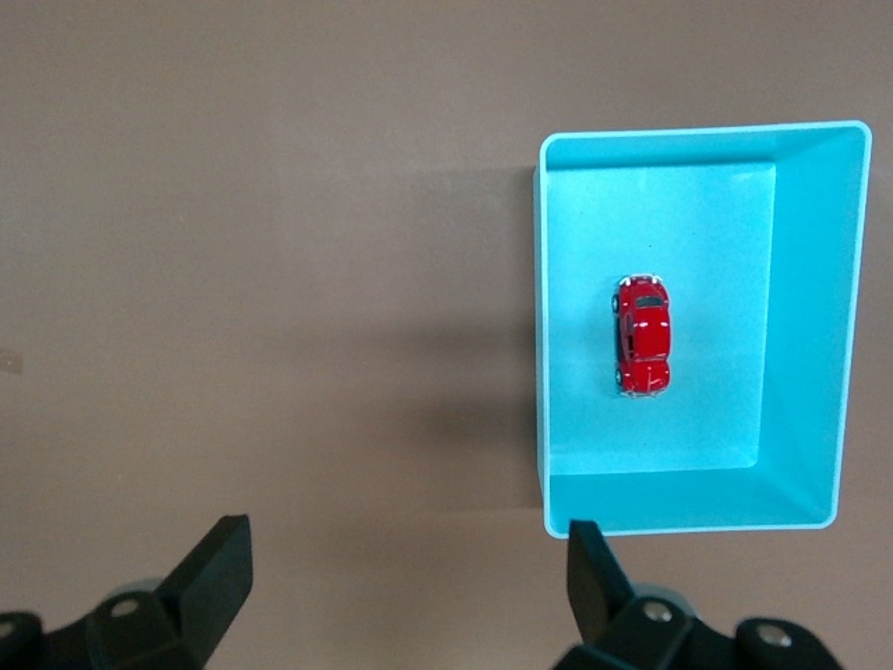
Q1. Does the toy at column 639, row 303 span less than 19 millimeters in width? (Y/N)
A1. N

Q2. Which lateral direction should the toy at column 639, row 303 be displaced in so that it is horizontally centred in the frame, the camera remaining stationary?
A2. left

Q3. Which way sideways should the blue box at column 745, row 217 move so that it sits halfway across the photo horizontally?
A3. left

